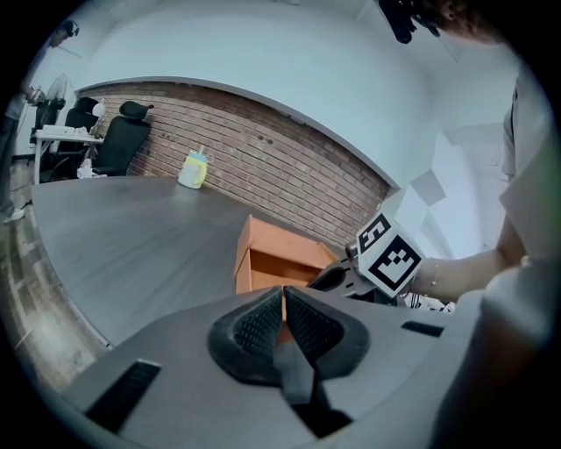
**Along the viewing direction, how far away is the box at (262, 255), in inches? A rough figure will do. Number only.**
9

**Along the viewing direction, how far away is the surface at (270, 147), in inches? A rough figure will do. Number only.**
33

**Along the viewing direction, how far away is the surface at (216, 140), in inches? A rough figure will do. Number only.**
31

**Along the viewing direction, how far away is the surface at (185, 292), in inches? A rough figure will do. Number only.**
6

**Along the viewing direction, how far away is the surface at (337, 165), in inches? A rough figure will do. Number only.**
35

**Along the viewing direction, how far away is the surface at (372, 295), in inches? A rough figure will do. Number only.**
5

